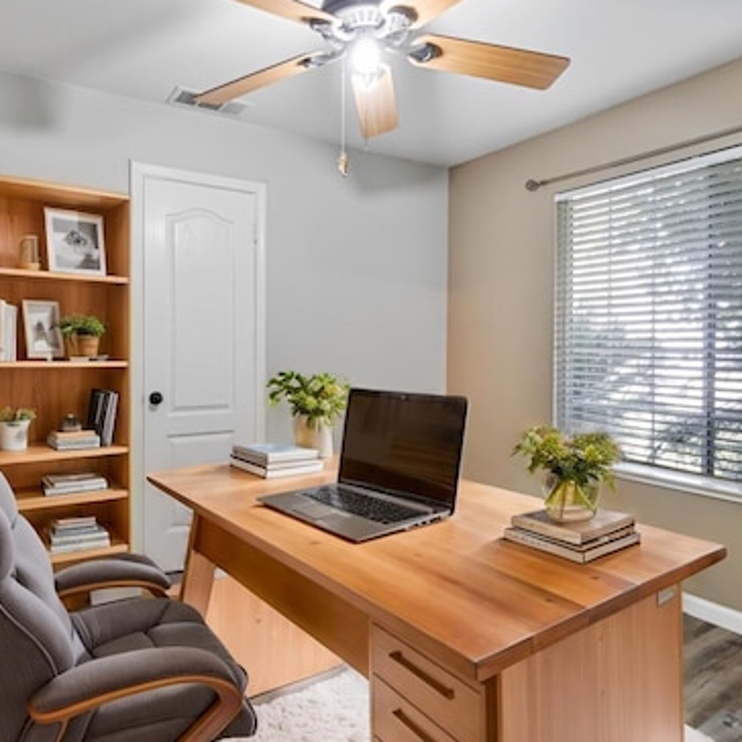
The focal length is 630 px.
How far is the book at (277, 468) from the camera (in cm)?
223.9
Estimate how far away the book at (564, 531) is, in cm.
143.6
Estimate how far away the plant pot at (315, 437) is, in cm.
235.4
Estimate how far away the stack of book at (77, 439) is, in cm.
282.0
